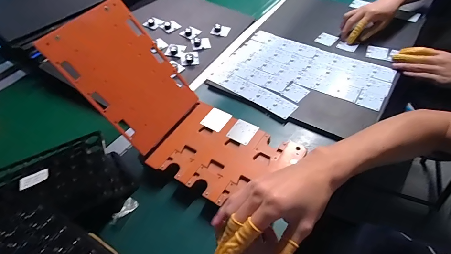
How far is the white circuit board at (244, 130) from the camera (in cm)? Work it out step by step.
Opposite edges: (226, 136), (259, 128)
Real span: about 6.4 cm
Apparent span = sqrt((259 - 226)^2 + (136 - 128)^2) = 34 px
Focal length: about 270 px
Distance from the camera = focal length * real span / apparent span = 270 * 6.4 / 34 = 50.8 cm
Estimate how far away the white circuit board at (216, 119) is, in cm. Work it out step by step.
Opposite edges: (199, 123), (232, 116)
Real span: about 6.7 cm
Apparent span = sqrt((232 - 199)^2 + (123 - 116)^2) = 34 px
Distance from the camera = focal length * real span / apparent span = 270 * 6.7 / 34 = 53.2 cm
